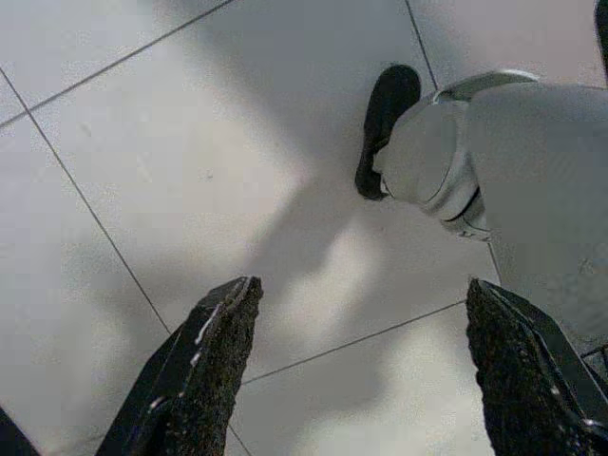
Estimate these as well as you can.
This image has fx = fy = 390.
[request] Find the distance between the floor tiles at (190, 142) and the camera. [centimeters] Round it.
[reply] Depth: 58 cm.
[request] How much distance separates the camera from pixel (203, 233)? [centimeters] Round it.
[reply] About 62 cm.
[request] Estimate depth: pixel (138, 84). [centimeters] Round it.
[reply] Close to 56 cm.
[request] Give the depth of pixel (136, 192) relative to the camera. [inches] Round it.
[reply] That's 24 in.
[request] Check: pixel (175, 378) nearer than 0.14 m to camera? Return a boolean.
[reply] true
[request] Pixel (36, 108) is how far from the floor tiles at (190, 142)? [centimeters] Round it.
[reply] About 23 cm, straight-line.
